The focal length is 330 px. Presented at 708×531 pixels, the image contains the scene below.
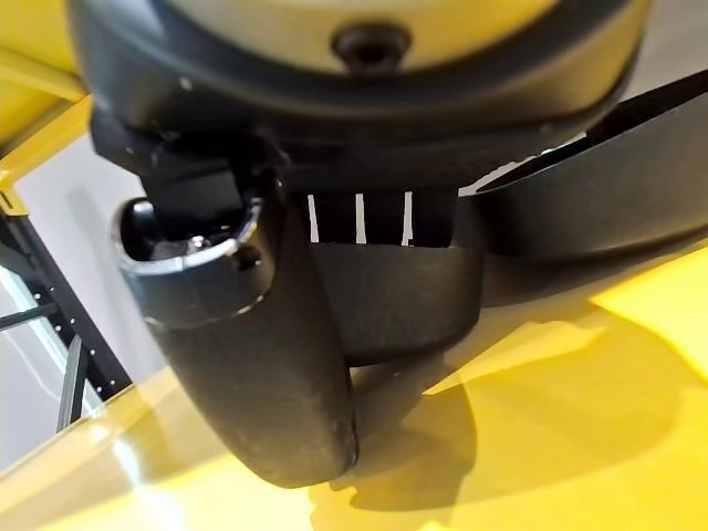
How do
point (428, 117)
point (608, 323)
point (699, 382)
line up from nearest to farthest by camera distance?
point (428, 117)
point (699, 382)
point (608, 323)

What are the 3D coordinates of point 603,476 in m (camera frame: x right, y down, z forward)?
(0.047, 0.038, 0.063)

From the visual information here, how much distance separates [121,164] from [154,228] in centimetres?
1.2

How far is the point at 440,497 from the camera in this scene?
7.6cm

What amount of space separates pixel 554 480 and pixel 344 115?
0.258 ft

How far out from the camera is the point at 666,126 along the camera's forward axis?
10.8cm

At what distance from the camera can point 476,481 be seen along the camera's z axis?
0.245 feet

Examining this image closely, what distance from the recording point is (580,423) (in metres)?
0.07

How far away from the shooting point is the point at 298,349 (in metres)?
0.06

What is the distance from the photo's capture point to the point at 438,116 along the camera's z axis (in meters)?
0.05

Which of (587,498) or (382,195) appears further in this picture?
(382,195)

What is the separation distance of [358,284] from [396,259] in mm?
11

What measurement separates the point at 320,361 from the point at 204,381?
0.074 ft

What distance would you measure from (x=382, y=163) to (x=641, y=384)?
0.08m

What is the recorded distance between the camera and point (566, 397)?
8.3 centimetres

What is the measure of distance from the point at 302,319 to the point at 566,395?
0.230 feet

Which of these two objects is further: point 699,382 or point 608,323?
point 608,323

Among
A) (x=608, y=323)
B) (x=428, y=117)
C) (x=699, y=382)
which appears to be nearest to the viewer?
(x=428, y=117)

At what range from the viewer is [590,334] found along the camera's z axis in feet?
0.33

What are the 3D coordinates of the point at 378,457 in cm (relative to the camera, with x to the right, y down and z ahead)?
(0.7, 5.2, 9.6)

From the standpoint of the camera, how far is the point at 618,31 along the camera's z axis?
0.04 meters

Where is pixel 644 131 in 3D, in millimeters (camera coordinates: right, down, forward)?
(99, -49, 112)

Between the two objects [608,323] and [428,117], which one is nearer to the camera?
[428,117]
